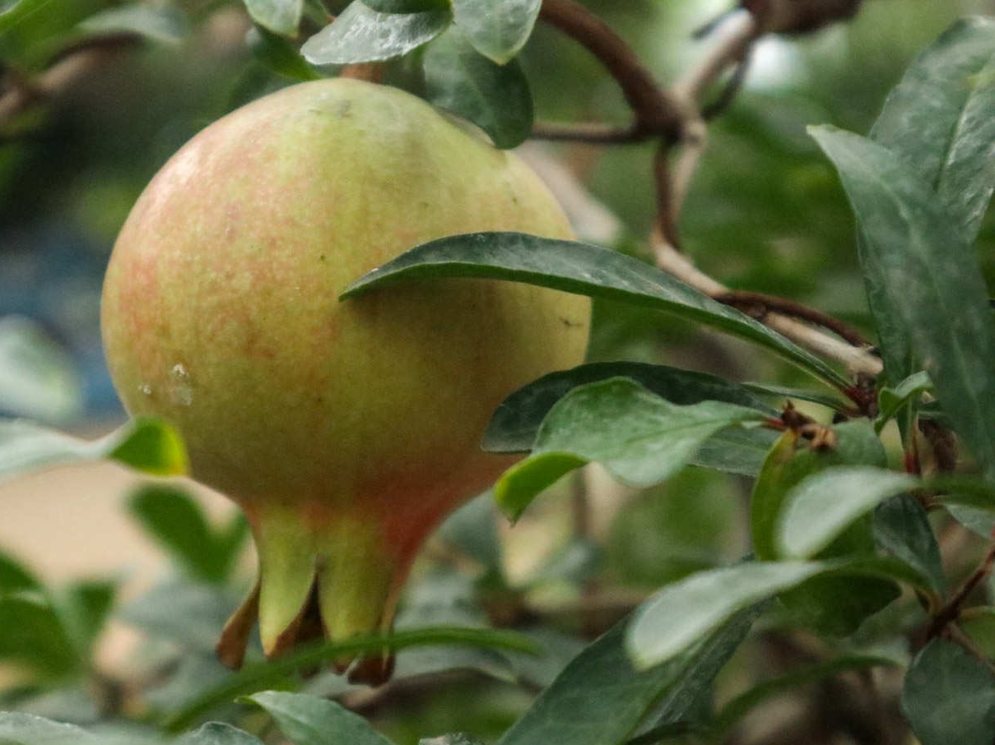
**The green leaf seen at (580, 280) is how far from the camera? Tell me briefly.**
Roughly 26.1 cm.

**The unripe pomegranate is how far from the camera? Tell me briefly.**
Roughly 26.7 cm.

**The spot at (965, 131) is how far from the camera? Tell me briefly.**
Roughly 27.9 cm.

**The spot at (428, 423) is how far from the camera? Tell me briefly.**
Roughly 27.4 cm.

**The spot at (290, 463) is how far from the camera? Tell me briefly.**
Roughly 27.5 cm.

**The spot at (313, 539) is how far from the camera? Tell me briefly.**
Roughly 28.7 cm.

